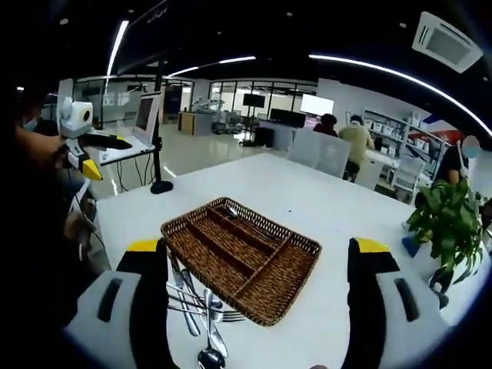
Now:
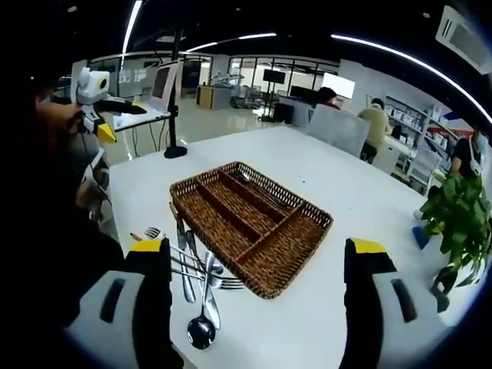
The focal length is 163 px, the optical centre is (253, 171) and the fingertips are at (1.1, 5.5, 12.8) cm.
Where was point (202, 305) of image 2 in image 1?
[208, 337]
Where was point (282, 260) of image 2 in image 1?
[277, 290]
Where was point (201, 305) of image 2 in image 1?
[206, 338]
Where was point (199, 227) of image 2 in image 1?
[194, 266]
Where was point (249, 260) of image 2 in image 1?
[246, 294]
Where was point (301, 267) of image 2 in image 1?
[296, 295]
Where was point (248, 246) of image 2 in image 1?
[244, 281]
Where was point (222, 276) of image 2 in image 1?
[222, 310]
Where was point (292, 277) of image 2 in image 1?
[288, 305]
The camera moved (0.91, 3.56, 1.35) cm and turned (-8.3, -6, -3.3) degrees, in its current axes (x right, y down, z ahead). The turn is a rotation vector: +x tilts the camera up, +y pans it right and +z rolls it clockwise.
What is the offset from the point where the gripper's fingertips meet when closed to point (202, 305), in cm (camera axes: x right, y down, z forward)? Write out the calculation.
Same point in image 1: (208, 337)
Lens distortion: too large to triangulate
Estimated depth ≈ 19.8 cm
Right of the camera ≈ -8.8 cm
Down from the camera ≈ 22.8 cm
From the fingertips = (right, down, depth) - fingertips = (-8.8, 22.8, 19.8) - (1.1, 5.5, 12.8) = (-9.9, 17.3, 7.0) cm
Would the fingertips close on that exact spot? no
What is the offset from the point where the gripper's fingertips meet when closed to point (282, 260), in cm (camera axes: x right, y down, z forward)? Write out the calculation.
Same point in image 1: (277, 290)
Lens distortion: too large to triangulate
Estimated depth ≈ 30.1 cm
Right of the camera ≈ 5.9 cm
Down from the camera ≈ 18.5 cm
From the fingertips = (right, down, depth) - fingertips = (5.9, 18.5, 30.1) - (1.1, 5.5, 12.8) = (4.8, 13.0, 17.3) cm
Would the fingertips close on that exact spot? no
